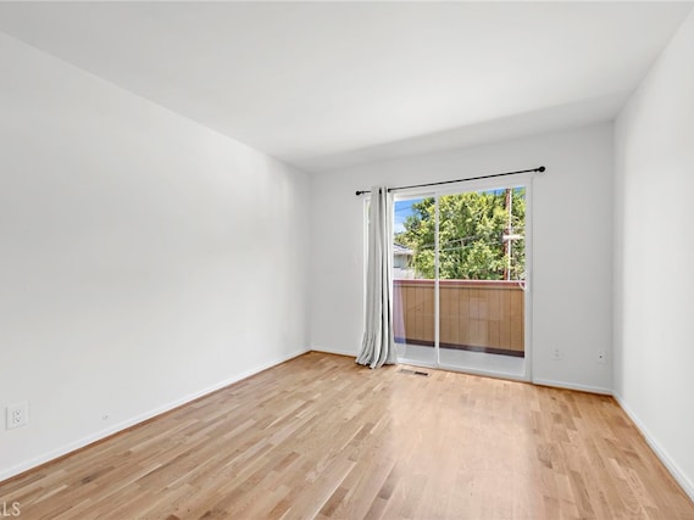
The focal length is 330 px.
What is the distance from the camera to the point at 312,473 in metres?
1.89

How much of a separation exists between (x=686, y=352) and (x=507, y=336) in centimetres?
182

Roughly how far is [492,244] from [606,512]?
97.3 inches

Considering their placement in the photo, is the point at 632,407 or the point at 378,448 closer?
the point at 378,448

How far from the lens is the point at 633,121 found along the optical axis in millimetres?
2611

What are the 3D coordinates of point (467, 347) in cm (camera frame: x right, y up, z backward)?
(136, -100, -383)

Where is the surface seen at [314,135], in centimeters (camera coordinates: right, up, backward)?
(-34, 124, -330)

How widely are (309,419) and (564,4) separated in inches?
118

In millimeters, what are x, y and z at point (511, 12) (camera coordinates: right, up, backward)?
(836, 1263, -1731)

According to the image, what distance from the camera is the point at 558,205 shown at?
333 cm

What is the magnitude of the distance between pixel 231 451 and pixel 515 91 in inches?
127

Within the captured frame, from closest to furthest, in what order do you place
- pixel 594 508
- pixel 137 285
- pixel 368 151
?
pixel 594 508 → pixel 137 285 → pixel 368 151

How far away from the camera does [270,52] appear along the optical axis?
6.58ft

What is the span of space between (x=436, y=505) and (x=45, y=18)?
319 cm

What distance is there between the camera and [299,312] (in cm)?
440

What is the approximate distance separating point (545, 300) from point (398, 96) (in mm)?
2411

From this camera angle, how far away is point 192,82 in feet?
7.53

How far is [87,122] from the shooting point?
7.05 feet

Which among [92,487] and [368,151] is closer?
[92,487]

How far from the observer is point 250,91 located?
2.45 meters

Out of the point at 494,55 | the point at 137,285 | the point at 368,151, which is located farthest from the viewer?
the point at 368,151

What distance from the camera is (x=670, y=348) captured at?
201 cm

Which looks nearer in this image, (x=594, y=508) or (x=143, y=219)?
(x=594, y=508)
